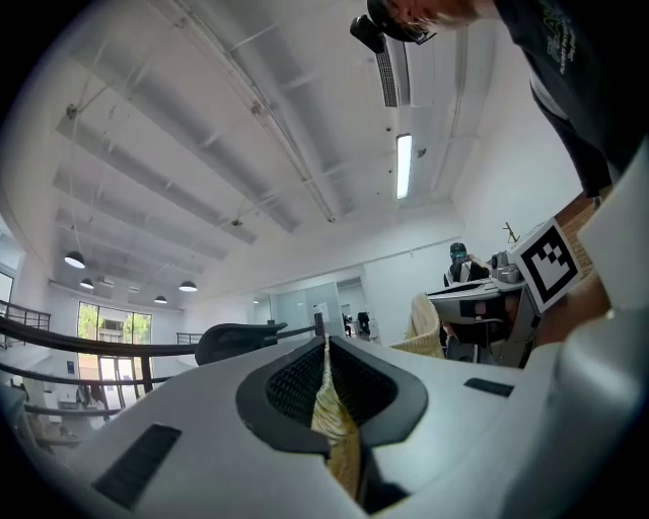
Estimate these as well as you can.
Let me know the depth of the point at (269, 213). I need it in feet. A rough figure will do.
About 11 ft

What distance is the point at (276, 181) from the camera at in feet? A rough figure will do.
About 9 ft

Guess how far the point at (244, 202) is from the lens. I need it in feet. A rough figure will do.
About 10 ft

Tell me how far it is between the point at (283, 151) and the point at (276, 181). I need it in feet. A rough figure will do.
About 3 ft

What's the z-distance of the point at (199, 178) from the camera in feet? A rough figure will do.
About 8 ft

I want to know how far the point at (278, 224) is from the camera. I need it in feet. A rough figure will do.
About 12 ft

